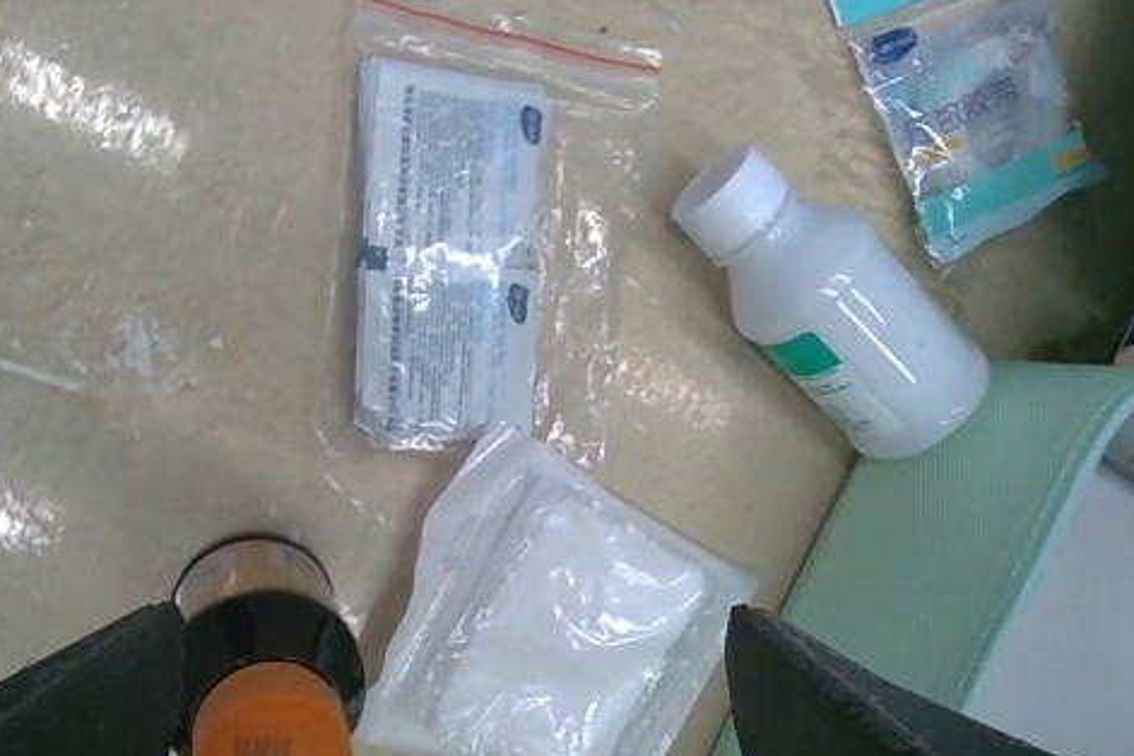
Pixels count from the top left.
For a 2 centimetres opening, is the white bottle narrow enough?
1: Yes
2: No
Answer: 2
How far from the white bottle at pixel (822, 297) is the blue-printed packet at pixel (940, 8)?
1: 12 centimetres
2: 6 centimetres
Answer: 1
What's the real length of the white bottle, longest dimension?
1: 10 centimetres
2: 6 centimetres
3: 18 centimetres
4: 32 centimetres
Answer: 1
